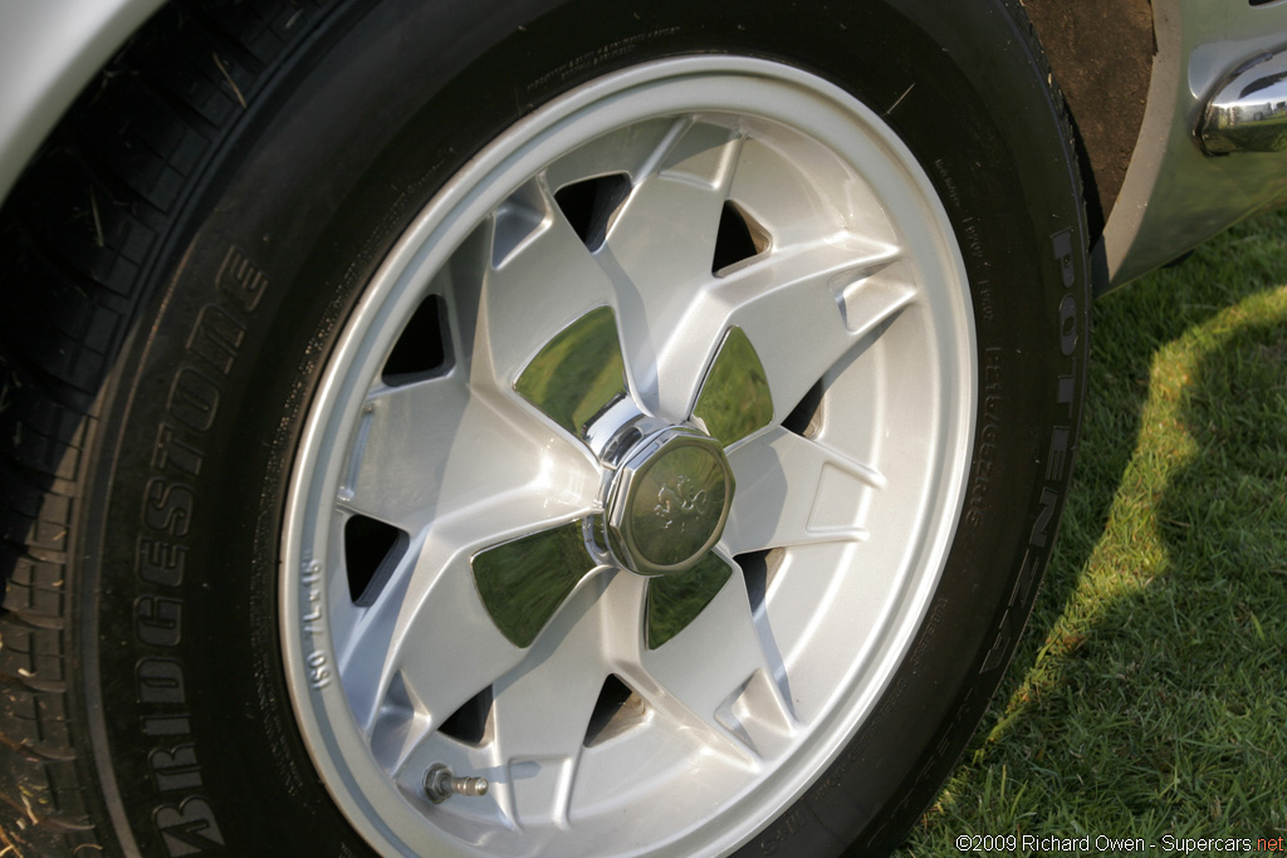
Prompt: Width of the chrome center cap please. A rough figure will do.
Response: approximately 73 mm

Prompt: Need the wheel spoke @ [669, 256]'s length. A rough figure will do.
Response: approximately 139 mm

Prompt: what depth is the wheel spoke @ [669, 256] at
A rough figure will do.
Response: approximately 876 mm

